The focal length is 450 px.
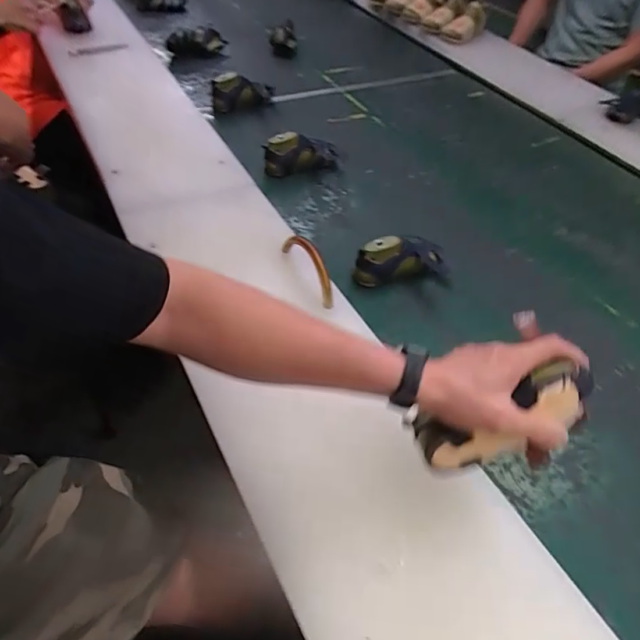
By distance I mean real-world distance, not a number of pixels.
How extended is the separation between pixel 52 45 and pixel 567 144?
1300 mm

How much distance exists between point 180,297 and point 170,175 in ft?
1.927

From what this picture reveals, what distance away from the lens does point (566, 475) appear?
0.549m

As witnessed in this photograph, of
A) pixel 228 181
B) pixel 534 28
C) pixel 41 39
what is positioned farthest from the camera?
pixel 534 28

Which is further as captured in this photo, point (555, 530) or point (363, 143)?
point (363, 143)

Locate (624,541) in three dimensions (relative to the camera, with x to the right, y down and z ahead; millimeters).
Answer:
(335, 244, 498)

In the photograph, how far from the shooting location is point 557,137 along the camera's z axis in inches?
43.68

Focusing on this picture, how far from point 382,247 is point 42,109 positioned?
1.171 m

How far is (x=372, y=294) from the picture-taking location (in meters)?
0.757

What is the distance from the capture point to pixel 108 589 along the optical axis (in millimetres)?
463

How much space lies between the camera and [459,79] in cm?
129.9

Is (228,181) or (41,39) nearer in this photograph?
(228,181)

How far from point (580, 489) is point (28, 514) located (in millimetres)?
611

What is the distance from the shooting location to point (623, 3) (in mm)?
1264

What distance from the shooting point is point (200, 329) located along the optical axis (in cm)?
36.6

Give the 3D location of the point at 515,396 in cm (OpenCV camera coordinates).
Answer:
(16.5, 6.5, 38.4)

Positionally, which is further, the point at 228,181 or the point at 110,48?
the point at 110,48

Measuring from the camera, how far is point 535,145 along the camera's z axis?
1060mm

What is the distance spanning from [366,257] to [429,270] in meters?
0.112

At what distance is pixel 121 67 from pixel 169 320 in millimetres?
1119

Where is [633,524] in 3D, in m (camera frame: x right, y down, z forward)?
(0.351, 0.229, 0.506)

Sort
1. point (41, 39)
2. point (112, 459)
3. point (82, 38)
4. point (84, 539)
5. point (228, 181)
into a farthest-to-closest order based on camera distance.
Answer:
point (82, 38)
point (41, 39)
point (228, 181)
point (112, 459)
point (84, 539)

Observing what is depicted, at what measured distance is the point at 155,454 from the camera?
0.555m
